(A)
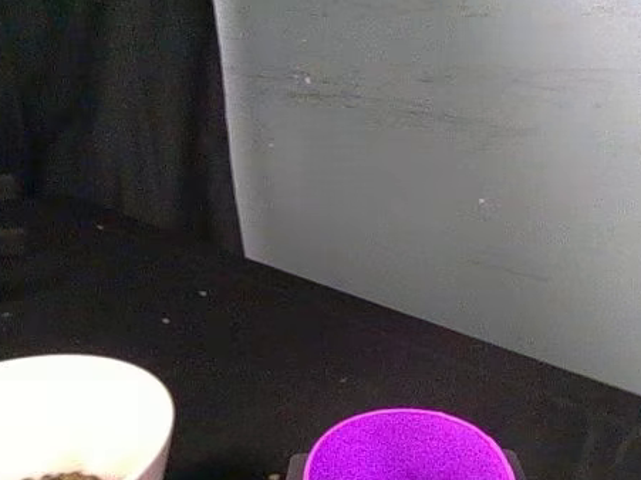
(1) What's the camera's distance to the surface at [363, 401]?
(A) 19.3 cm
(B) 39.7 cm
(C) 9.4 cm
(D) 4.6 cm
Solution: B
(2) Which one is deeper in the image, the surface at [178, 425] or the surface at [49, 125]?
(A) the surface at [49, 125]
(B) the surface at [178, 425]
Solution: A
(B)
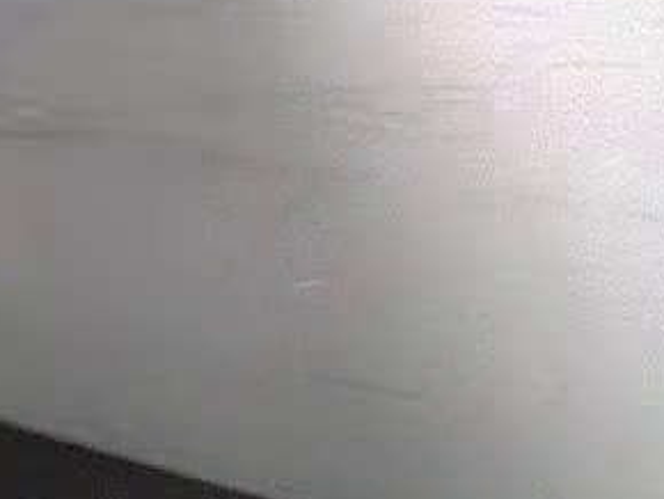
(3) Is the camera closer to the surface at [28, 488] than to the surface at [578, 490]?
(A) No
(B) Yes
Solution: B
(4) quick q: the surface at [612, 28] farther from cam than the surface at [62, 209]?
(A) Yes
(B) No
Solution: B
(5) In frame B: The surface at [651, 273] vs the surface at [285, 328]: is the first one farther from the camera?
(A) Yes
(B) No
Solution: B
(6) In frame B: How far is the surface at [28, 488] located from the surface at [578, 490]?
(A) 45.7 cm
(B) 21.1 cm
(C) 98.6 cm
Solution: A
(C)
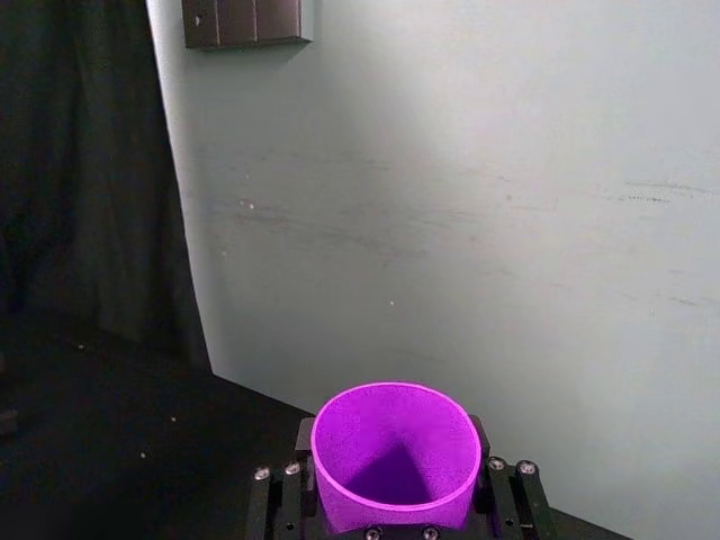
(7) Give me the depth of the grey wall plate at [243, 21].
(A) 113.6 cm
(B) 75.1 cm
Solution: B
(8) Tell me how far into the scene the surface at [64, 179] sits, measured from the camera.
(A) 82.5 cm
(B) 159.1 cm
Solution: A
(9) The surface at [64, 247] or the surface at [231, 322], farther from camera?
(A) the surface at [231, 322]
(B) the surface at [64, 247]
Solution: A
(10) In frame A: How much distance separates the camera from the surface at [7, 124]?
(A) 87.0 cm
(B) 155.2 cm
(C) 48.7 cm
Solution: A
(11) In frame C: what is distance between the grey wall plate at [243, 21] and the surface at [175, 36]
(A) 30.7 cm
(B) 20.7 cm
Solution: B
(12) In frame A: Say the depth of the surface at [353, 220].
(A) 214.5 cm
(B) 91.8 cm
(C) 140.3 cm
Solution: B
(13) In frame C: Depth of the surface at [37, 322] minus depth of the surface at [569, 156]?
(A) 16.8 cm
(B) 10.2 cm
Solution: A
